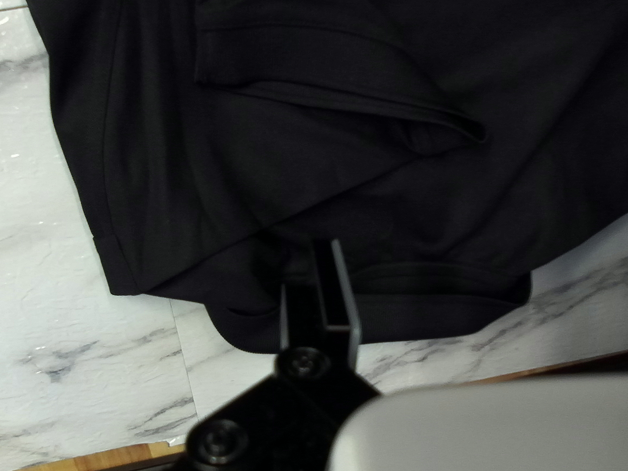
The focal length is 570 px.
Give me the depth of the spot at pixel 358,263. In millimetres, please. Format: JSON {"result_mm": 340}
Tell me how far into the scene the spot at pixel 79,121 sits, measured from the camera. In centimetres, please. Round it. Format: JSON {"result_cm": 27}
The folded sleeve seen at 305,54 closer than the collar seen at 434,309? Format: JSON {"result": true}
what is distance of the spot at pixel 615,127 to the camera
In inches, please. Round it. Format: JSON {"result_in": 14}
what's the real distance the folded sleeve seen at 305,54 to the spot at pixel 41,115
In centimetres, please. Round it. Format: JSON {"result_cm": 14}
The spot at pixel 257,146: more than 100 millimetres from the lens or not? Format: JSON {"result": true}
